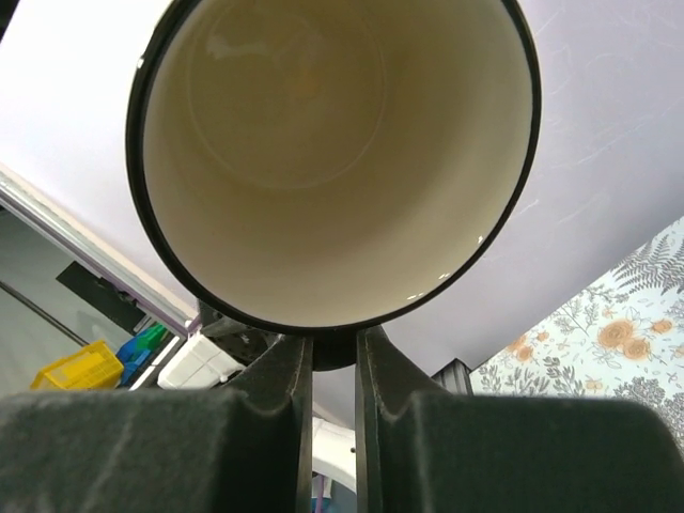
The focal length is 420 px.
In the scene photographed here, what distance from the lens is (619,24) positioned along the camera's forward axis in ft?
1.824

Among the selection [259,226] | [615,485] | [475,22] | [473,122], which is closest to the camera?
[615,485]

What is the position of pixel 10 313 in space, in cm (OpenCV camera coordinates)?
(-214.4, 33.9, 267.8)

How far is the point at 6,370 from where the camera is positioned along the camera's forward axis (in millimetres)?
2456

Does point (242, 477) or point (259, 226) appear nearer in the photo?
point (242, 477)

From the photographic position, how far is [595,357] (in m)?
0.539

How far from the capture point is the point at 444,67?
0.111m

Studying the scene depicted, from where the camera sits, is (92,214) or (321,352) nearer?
(321,352)

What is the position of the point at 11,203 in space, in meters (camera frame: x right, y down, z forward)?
(-0.587, -0.102, 0.735)

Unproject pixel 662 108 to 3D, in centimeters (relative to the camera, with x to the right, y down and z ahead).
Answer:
(45.1, -21.6, 58.6)

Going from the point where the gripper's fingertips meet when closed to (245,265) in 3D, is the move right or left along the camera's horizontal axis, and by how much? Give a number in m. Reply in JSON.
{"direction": "left", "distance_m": 0.025}

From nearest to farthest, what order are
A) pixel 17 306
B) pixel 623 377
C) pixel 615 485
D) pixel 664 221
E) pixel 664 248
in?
1. pixel 615 485
2. pixel 623 377
3. pixel 664 248
4. pixel 664 221
5. pixel 17 306

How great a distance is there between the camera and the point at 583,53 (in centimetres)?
57.3

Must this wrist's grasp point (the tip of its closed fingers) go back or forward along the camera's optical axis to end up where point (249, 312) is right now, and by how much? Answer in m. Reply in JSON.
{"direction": "back", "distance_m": 0.046}

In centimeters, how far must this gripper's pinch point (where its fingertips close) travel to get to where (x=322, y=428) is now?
40.6

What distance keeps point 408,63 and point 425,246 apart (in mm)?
53

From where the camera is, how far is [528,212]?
26.07 inches

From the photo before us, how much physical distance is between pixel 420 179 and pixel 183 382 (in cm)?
43.2

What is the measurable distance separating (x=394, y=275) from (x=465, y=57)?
0.058 m

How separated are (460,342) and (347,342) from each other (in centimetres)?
69.3

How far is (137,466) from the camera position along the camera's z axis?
0.101ft

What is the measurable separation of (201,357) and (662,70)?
2.296 feet

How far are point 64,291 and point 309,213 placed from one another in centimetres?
344.3

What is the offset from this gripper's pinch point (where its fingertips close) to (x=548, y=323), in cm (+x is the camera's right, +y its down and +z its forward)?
(32.6, 7.9, 50.8)

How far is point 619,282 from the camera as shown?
0.597 meters

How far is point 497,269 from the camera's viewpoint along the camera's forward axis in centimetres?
70.5

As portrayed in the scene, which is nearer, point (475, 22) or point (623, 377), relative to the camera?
point (475, 22)
